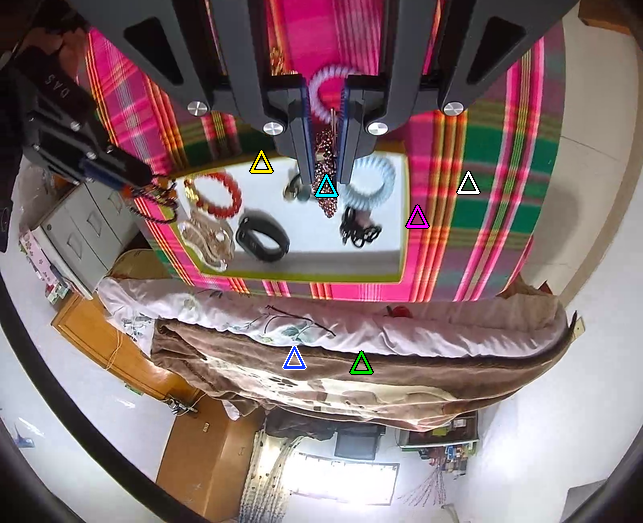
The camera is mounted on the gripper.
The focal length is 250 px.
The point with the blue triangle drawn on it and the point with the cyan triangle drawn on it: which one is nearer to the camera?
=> point with the cyan triangle drawn on it
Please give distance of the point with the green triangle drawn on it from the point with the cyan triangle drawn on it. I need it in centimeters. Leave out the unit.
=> 60.3
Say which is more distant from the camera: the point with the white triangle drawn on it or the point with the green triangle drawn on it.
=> point with the green triangle drawn on it
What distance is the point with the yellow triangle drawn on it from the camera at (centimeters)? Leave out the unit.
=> 19.5
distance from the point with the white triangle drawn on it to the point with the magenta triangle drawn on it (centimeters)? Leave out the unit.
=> 6.5
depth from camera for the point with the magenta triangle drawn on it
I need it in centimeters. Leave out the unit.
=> 24.3
